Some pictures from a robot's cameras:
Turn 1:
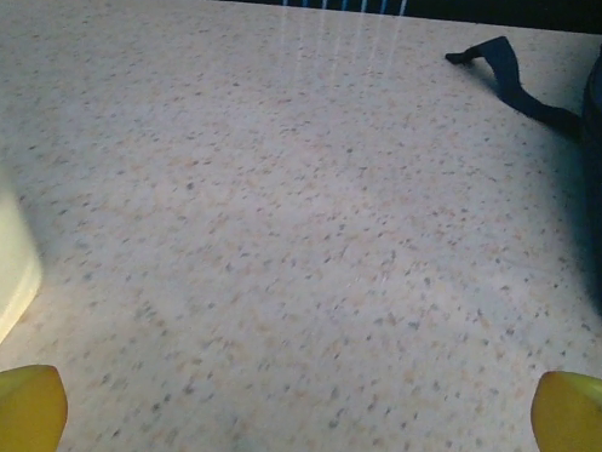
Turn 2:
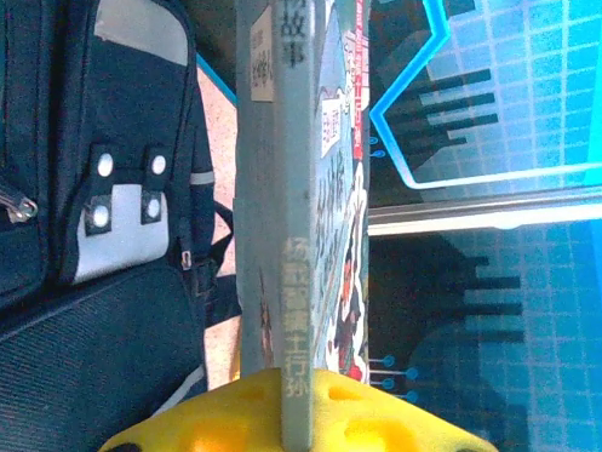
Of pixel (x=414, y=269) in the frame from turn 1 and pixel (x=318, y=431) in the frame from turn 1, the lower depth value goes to pixel (x=318, y=431) in the frame from turn 1.
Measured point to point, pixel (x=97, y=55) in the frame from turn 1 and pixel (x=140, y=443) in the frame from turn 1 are 0.279 meters apart.
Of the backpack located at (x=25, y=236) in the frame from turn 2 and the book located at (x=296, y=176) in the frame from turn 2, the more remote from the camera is the backpack.
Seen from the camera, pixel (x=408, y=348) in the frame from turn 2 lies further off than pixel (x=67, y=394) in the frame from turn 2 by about 0.535 meters.
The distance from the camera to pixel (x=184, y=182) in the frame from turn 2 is 0.406 meters.
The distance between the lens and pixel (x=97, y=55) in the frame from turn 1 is 0.332 meters.
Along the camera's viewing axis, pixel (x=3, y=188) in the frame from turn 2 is 0.226 meters out.
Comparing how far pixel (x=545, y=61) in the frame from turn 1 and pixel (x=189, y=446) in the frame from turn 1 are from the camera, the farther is pixel (x=545, y=61) in the frame from turn 1.
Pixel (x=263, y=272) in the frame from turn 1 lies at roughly 0.210 meters from the camera.
